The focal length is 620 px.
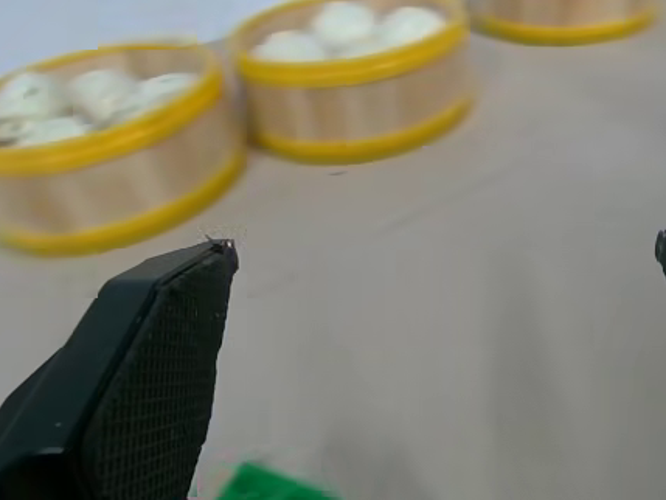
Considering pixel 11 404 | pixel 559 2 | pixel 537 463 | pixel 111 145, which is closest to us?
pixel 11 404

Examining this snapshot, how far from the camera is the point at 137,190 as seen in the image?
13.68 inches

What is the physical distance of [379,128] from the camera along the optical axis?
14.94 inches

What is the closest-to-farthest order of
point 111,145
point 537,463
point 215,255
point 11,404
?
point 11,404, point 215,255, point 537,463, point 111,145

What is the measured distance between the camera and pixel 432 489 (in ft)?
0.648

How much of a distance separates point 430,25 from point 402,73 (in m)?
0.047

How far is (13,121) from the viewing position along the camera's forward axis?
37.9 centimetres

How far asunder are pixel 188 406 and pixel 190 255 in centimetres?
2.2

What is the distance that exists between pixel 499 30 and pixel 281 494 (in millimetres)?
472

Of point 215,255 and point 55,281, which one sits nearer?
point 215,255

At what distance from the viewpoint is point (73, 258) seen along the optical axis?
0.355 meters

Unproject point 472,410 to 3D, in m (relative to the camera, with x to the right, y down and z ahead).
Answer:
(0.050, 0.058, 0.218)

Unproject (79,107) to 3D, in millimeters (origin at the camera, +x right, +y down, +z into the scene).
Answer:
(-154, -88, 388)

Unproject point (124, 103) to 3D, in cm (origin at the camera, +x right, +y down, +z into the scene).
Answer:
(-12.2, -8.7, 37.1)

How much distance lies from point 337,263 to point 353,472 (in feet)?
0.432

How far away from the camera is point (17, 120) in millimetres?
378

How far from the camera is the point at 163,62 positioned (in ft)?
1.389

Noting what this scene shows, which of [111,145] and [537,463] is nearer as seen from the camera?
[537,463]

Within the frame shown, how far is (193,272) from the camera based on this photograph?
0.085 metres

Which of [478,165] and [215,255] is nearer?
[215,255]

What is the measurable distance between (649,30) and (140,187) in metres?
0.449

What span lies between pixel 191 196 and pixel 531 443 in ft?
0.804

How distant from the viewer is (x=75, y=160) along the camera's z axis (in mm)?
325
